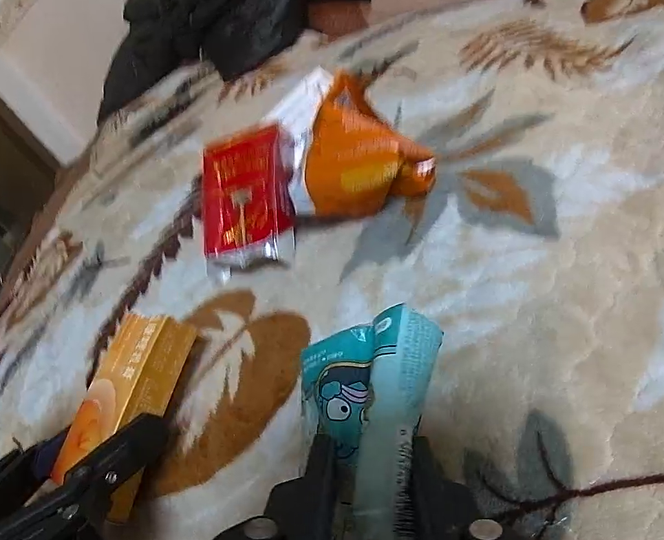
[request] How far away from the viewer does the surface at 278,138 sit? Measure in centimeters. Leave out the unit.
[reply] 23.9
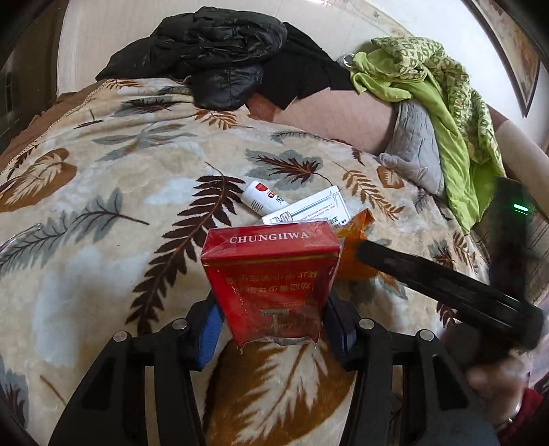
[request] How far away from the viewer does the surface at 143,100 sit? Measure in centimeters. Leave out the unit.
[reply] 32.6
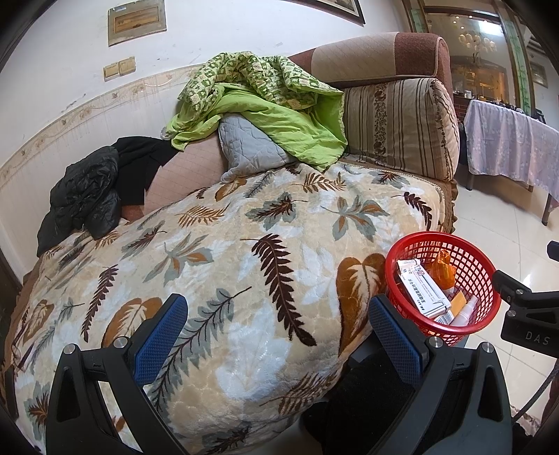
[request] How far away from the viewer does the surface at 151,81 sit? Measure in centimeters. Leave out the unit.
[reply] 73.1
